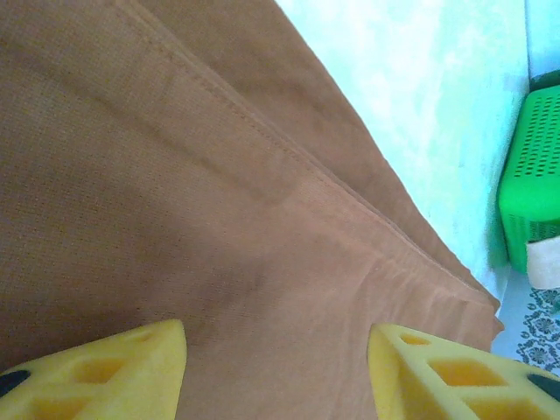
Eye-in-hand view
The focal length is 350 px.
As far as I can tell, the spot at pixel (233, 75) is 10.7 centimetres from the camera.
Between the spot at pixel (388, 298) and the spot at pixel (236, 55), the one more in the foreground is the spot at pixel (236, 55).
The spot at pixel (514, 322) sits 70.6 centimetres from the camera.
The straight-line distance between the spot at pixel (476, 214) and the spot at pixel (388, 298) is 26.9 centimetres.
Of the spot at pixel (468, 101) and the spot at pixel (476, 214), the more distant from the viewpoint is the spot at pixel (476, 214).
The segment joining the spot at pixel (236, 55) and the spot at pixel (468, 101) has a length of 29.8 centimetres.
Along the camera's viewing axis, the spot at pixel (34, 361) is 6.8 centimetres out.
